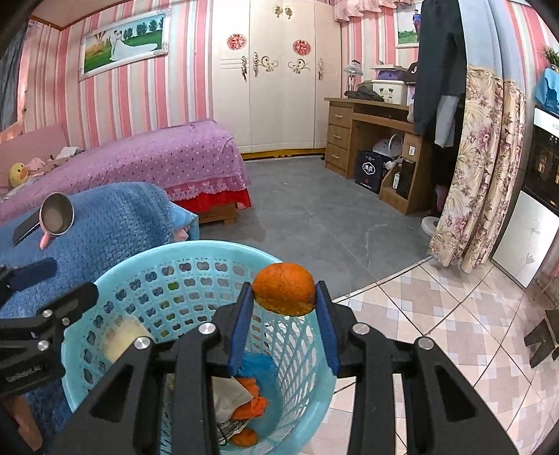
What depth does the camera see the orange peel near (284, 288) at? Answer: 0.11 meters
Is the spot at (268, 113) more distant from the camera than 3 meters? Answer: nope
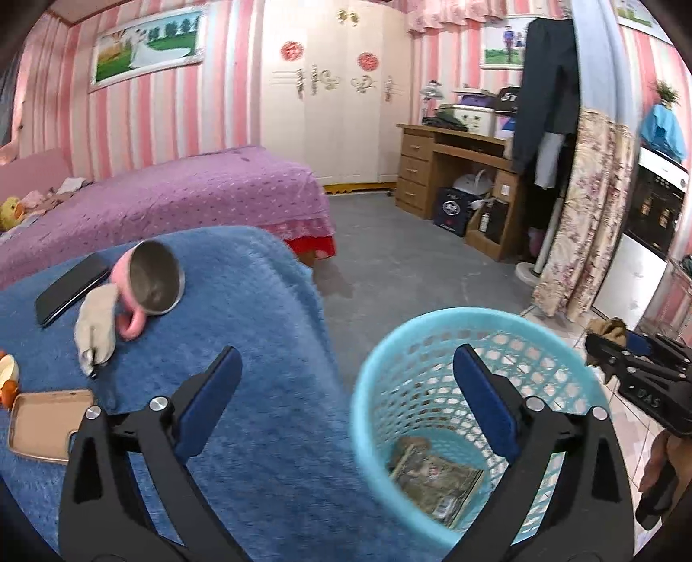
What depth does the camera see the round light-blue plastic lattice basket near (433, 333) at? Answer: 0.26 meters
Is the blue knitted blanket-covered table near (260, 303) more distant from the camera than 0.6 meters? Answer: nope
